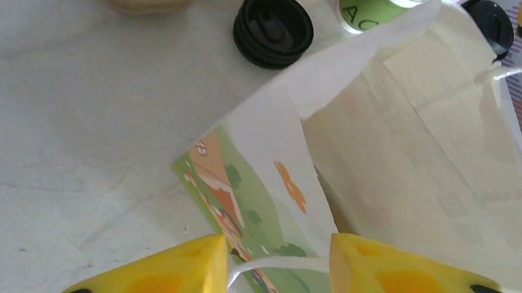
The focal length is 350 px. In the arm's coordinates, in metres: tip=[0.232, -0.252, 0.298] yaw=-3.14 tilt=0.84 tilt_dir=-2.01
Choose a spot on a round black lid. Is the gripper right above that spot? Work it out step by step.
Round black lid: at (272, 27)
Where the gripper would land: (154, 231)
Offset right in the image ~ 0.108 m
Offset up in the image ~ 0.229 m
Image right, in the arm's axes = (cos(yaw), sin(yaw)) = (cos(-3.14), sin(-3.14)) = (-1.000, -0.002)
Image up, in the arm's axes = (-sin(yaw), cos(yaw)) = (0.002, -1.000)
Move = offset right * image right + offset up * image up = 0.108 * (-1.000, -0.002) + 0.229 * (0.002, -1.000) = (-0.108, -0.229) m
Goal = tip + move = (0.232, -0.252) + (-0.108, -0.229) = (0.124, -0.481) m
Distance to move = sqrt((-0.108)**2 + (-0.229)**2) = 0.253 m
Lined up (within 0.02 m)? 0.253 >= 0.02, so no
